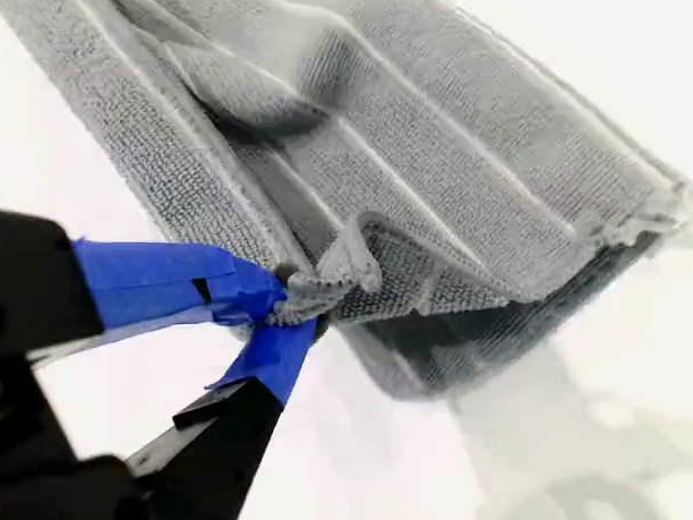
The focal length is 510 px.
Please determine how far apart the towel @ (x=460, y=155) and the surface at (x=462, y=458) are. About 0.115m.
Which has the larger distance to the camera, the towel @ (x=460, y=155) or the surface at (x=294, y=508)? The surface at (x=294, y=508).
Could you work out the distance between the surface at (x=384, y=392) and the surface at (x=689, y=397)? About 0.110m.
What's the camera depth reading for the surface at (x=508, y=261)? About 0.177m.
Is the distance from the camera to the surface at (x=24, y=195) smaller than the distance from the camera to the surface at (x=384, y=392)? No.
Order the surface at (x=606, y=181) and the surface at (x=462, y=458) by distance to the camera: which is closest? The surface at (x=606, y=181).
